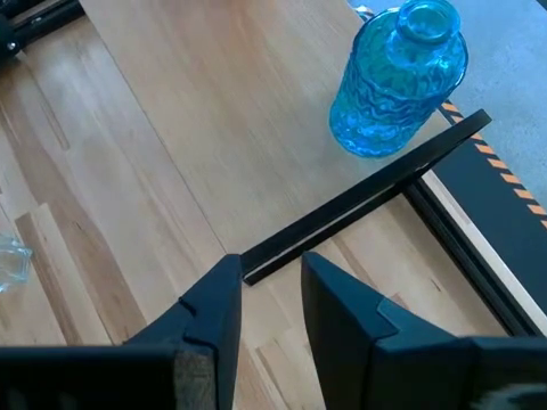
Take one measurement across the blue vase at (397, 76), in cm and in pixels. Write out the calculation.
Physical size ≈ 5.9 cm
Opposite edges: (356, 39), (434, 108)
Size in pixels = sqrt((434 - 356)^2 + (108 - 39)^2) = 104 px
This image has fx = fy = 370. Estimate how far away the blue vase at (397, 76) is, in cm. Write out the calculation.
Depth = focal length * physical size / size in pixels = 370 * 5.9 / 104 = 21.0 cm
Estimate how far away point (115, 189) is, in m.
0.45
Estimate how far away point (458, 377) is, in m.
0.04
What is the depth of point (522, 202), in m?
1.21
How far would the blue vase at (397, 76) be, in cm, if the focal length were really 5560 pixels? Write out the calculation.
Depth = focal length * physical size / size in pixels = 5560 * 5.9 / 104 = 315.4 cm
